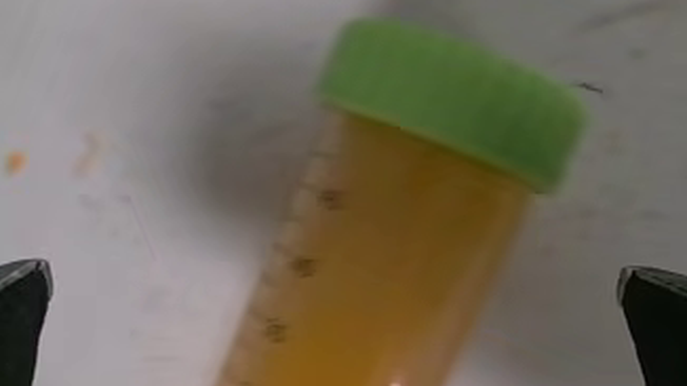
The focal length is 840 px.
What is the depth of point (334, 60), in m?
0.113
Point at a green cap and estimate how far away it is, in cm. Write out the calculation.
Location: (441, 89)
Endpoints: (336, 47), (574, 146)
Span in pixels = sqrt((574 - 336)**2 + (146 - 47)**2) = 258 px
Physical span ~ 3.3 cm
Depth = focal length * physical span / span in pixels = 840 * 3.3 / 258 = 10.7 cm
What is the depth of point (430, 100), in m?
0.100
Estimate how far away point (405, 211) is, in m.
0.105
